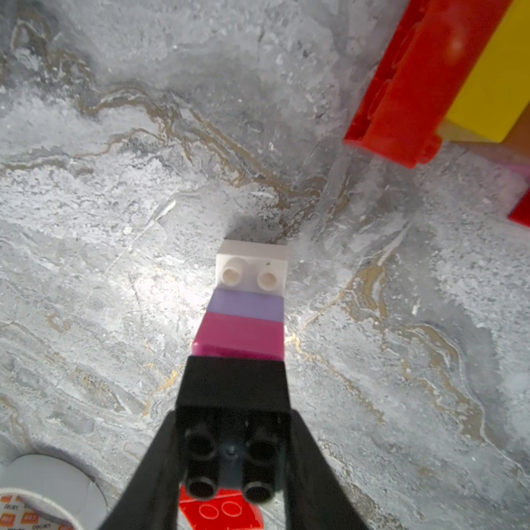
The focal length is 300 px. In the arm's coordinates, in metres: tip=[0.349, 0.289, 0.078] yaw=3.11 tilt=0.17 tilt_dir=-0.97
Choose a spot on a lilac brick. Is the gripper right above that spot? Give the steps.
Lilac brick: at (245, 303)
Going straight down, the gripper lands at: (237, 428)
Error right in the image ≈ -0.001 m
Error up in the image ≈ 0.022 m
Image right, in the arm's axes = (cos(yaw), sin(yaw)) = (cos(3.11), sin(3.11)) = (-1.000, 0.032)
Image up, in the arm's axes = (-sin(yaw), cos(yaw)) = (-0.032, -1.000)
Move = error right × image right + error up × image up = -0.001 × (-1.000, 0.032) + 0.022 × (-0.032, -1.000) = (0.000, -0.022) m
Target = tip + move = (0.349, 0.289) + (0.000, -0.022) = (0.349, 0.267) m
Length of the move = √(0.000² + (-0.022)²) = 0.022 m
Lined up (within 0.02 m)? 0.022 ≥ 0.02, so no
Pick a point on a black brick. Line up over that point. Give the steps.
Black brick: at (233, 389)
Going straight down, the gripper lands at: (237, 428)
Error right in the image ≈ -0.002 m
Error up in the image ≈ 0.016 m
Image right, in the arm's axes = (cos(yaw), sin(yaw)) = (cos(3.11), sin(3.11)) = (-1.000, 0.032)
Image up, in the arm's axes = (-sin(yaw), cos(yaw)) = (-0.032, -1.000)
Move = error right × image right + error up × image up = -0.002 × (-1.000, 0.032) + 0.016 × (-0.032, -1.000) = (0.001, -0.016) m
Target = tip + move = (0.349, 0.289) + (0.001, -0.016) = (0.350, 0.273) m
Length of the move = √(0.001² + (-0.016)²) = 0.016 m
Lined up to begin with (within 0.02 m)? 0.016 < 0.02, so yes
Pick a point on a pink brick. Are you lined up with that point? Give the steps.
Pink brick: at (239, 334)
Going straight down, the gripper lands at: (237, 428)
Error right in the image ≈ -0.002 m
Error up in the image ≈ 0.019 m
Image right, in the arm's axes = (cos(yaw), sin(yaw)) = (cos(3.11), sin(3.11)) = (-1.000, 0.032)
Image up, in the arm's axes = (-sin(yaw), cos(yaw)) = (-0.032, -1.000)
Move = error right × image right + error up × image up = -0.002 × (-1.000, 0.032) + 0.019 × (-0.032, -1.000) = (0.001, -0.019) m
Target = tip + move = (0.349, 0.289) + (0.001, -0.019) = (0.350, 0.270) m
Length of the move = √(0.001² + (-0.019)²) = 0.019 m
Lined up (within 0.02 m)? 0.019 < 0.02, so yes
